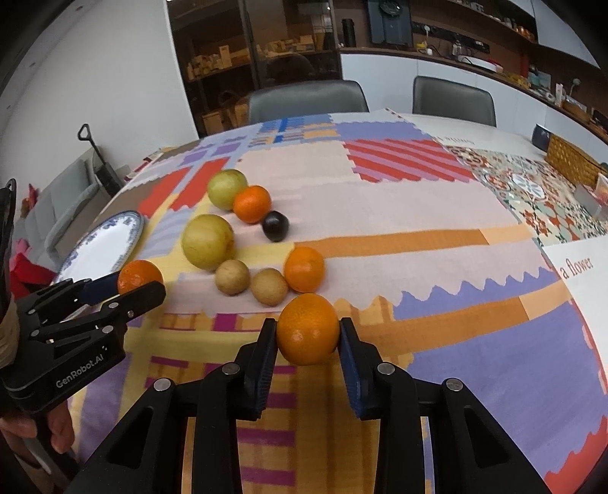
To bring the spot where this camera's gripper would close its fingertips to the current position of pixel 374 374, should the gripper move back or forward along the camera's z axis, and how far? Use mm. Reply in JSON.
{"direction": "back", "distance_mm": 59}

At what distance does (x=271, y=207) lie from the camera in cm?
23.9

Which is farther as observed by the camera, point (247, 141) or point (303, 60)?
point (303, 60)

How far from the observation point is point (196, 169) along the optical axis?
40.4cm

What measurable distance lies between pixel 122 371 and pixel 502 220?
0.422 metres

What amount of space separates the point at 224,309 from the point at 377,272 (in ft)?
0.411

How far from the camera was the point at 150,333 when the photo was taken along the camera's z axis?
16.3cm

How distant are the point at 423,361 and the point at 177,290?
0.686 ft

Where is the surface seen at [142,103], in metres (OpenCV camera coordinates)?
(-1.226, -1.179, 1.108)

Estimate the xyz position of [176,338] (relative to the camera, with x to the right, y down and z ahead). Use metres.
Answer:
(-0.105, 0.061, 0.159)

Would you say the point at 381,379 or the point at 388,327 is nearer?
the point at 381,379

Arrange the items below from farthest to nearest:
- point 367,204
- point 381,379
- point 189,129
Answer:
point 189,129
point 367,204
point 381,379

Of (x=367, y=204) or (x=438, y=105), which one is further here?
(x=438, y=105)

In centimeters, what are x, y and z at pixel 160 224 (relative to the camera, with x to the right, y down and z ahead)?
(-20.7, -5.3, 28.0)

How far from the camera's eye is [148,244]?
252 mm

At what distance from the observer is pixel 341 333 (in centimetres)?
10.1

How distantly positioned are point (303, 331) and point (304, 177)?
25.1 cm

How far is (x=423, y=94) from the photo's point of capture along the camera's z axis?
0.634 metres

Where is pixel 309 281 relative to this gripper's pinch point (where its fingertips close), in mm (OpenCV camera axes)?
(0, -24, 32)

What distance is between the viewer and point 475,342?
127mm

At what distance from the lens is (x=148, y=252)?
0.241 metres

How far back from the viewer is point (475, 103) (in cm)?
57.6

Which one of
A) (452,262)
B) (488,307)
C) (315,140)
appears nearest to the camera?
(488,307)

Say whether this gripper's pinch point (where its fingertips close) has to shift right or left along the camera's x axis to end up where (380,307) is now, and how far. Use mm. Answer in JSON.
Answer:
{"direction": "right", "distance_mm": 50}

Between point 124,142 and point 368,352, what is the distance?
7.228 ft

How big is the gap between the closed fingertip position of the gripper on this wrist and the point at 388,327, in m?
0.058

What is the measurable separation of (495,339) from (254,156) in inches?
17.22
